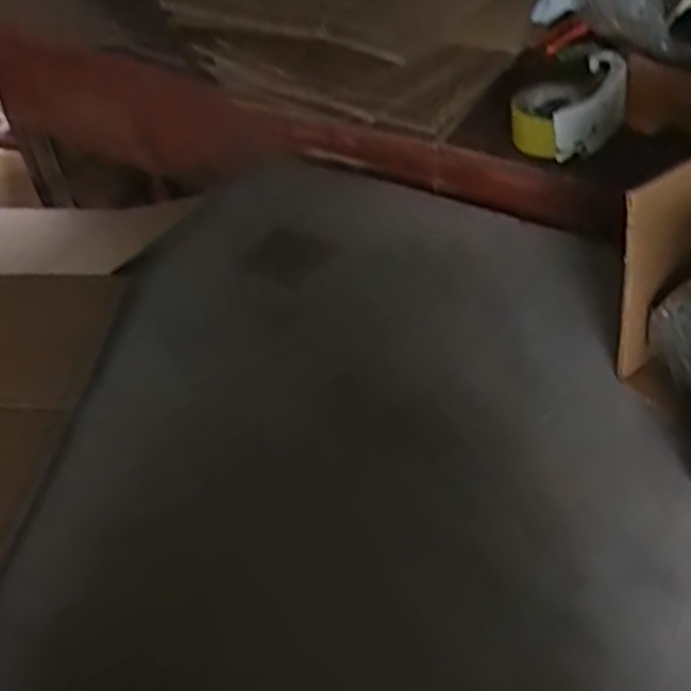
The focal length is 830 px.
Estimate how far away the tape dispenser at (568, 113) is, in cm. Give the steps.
Edges: (512, 140), (626, 80)
Physical size ~ 15.0 cm
Size in the image = sqrt((626 - 512)**2 + (140 - 80)**2) = 129 px
Depth = focal length * physical size / size in the image = 830 * 15.0 / 129 = 96.5 cm
